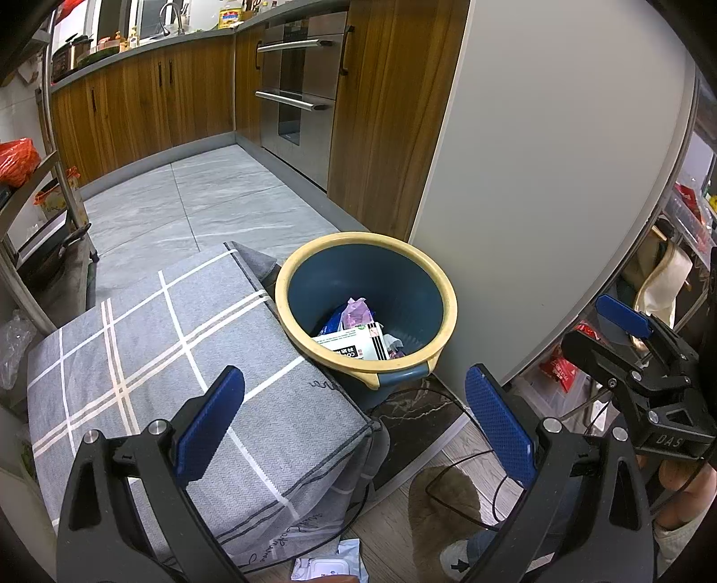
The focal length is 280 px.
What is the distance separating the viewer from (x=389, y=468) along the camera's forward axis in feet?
1.450

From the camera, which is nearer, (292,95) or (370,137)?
(370,137)

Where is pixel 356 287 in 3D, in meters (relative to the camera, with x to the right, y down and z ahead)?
(0.003, -0.012, 0.530)

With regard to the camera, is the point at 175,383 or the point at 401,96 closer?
the point at 175,383

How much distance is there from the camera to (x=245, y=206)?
959 mm

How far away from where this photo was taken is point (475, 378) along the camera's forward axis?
0.323 feet

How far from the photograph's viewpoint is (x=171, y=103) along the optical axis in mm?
984

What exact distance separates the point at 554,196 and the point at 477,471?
52.0cm

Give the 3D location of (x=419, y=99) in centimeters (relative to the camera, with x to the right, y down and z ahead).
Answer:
(13.0, -39.1, 44.3)

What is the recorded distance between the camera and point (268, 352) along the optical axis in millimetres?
331

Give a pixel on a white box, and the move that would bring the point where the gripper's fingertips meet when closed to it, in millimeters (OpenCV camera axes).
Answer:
[355,342], offset (1, 47, 323)

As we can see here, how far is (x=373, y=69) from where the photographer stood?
0.480 metres

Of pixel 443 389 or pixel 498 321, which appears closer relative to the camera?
pixel 498 321

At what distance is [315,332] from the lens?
55.2 cm

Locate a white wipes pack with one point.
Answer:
[328, 564]

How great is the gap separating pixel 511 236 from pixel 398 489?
0.474m

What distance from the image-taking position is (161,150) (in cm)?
114.1

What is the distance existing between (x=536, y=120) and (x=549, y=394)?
56.3cm

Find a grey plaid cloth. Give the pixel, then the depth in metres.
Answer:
[179,358], 0.304 metres

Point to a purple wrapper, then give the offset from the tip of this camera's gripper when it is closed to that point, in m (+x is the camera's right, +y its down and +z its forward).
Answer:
[356, 311], offset (0.004, -0.004, 0.347)

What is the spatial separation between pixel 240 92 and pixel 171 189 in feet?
2.155
